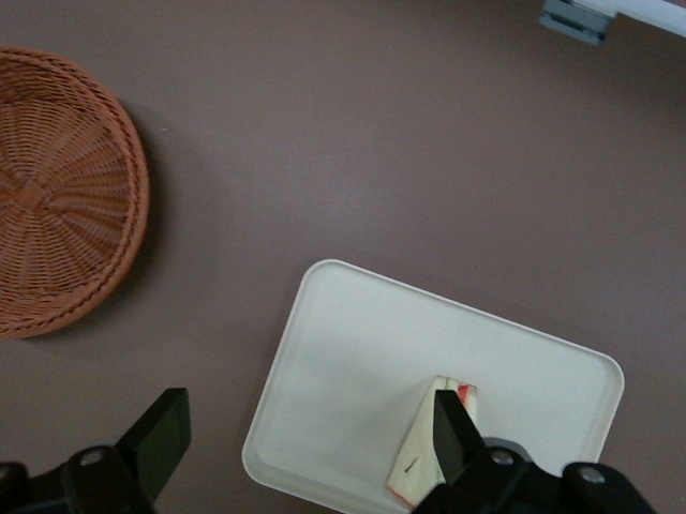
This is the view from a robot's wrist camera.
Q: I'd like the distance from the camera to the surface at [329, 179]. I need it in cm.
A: 47.1 cm
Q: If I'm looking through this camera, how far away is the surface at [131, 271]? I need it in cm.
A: 46.9 cm
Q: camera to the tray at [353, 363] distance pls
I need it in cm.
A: 46.9 cm
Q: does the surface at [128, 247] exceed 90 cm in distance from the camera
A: No
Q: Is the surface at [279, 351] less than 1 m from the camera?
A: Yes
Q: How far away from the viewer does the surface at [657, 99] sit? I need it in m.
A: 0.470 m
